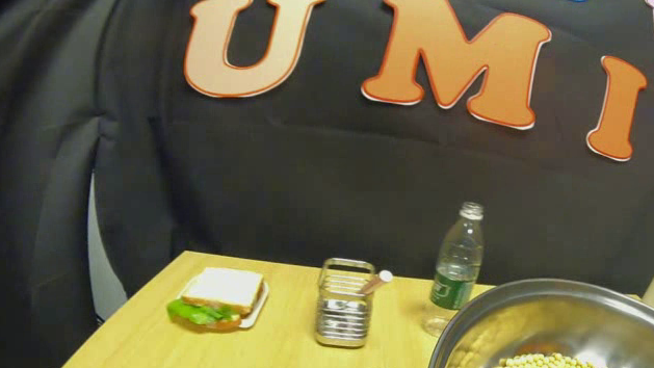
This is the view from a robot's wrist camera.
From the look of it, the spot at pixel column 337, row 128 is 680 mm from the camera.
The depth of the spot at pixel column 106, row 279 is 694 mm.
From the look of it, the spot at pixel column 311, row 101 is 676 mm from the camera.
From the lens, the spot at pixel column 264, row 101 is about 693 mm away.
The straight-line distance between the spot at pixel column 106, row 279 and the spot at pixel column 454, row 93 is 946 mm.
From the lens, the spot at pixel column 273, row 17 is about 643 mm away.
Measured from the camera, the spot at pixel column 600, row 324 is 181 mm away.
